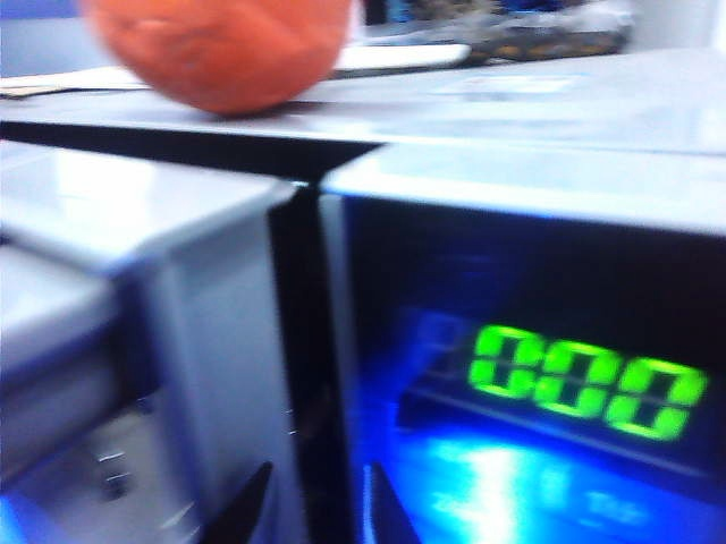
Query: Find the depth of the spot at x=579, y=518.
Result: Approximately 9cm.
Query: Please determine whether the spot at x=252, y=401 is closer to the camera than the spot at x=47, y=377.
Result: Nope.
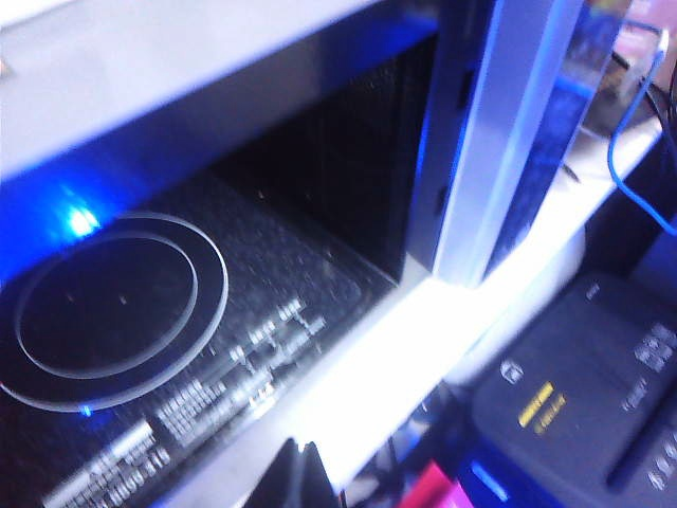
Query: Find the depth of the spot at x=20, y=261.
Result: Approximately 11cm.
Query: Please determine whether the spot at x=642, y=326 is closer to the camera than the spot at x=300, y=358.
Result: Nope.
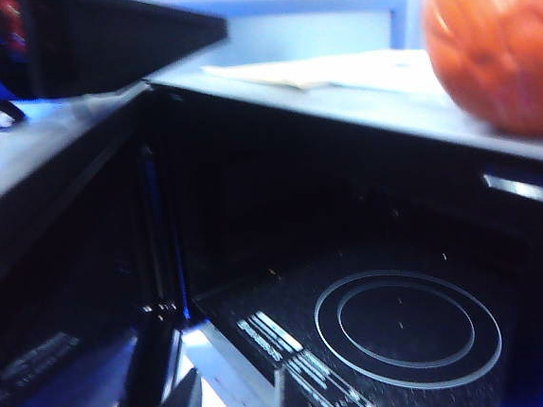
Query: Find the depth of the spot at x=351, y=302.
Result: Approximately 42cm.
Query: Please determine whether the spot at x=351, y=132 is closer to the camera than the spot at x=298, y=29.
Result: Yep.
